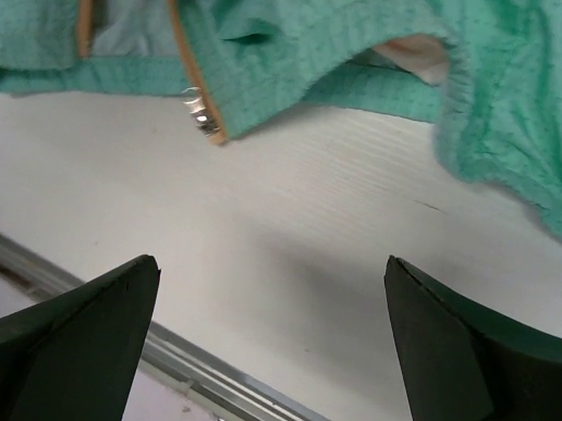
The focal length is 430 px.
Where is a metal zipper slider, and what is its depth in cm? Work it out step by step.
Location: (205, 122)
Edge pixels: (188, 88), (211, 135)
Size in the image = sqrt((211 - 188)^2 + (135 - 88)^2) = 52 px
True size ≈ 3.0 cm
Distance = focal length * true size / size in the image = 430 * 3.0 / 52 = 24.8 cm
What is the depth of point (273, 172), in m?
0.243
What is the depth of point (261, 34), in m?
0.206
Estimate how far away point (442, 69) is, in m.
0.187
